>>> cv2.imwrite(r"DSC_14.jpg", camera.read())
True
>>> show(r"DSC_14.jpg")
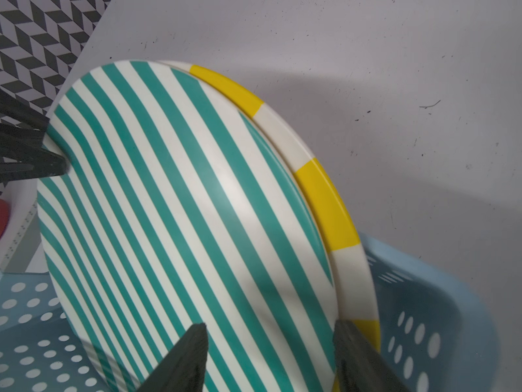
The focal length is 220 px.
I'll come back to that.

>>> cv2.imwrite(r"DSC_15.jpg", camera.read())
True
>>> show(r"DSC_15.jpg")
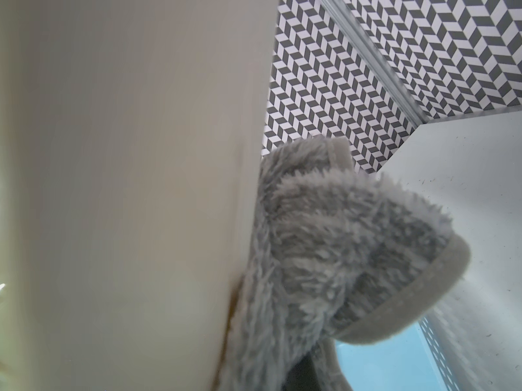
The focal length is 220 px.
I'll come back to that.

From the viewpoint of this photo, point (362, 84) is 623 millimetres away.
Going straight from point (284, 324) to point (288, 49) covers 654 millimetres.
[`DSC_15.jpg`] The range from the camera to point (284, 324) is 82 millimetres.
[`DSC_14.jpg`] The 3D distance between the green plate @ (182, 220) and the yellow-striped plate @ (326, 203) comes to 75 millimetres.
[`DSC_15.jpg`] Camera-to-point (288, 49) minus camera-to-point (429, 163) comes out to 126 millimetres.
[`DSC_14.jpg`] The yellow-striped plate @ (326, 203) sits 93 millimetres from the camera.
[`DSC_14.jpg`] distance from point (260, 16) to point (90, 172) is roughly 246 millimetres
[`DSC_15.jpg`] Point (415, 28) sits 474 millimetres from the camera.
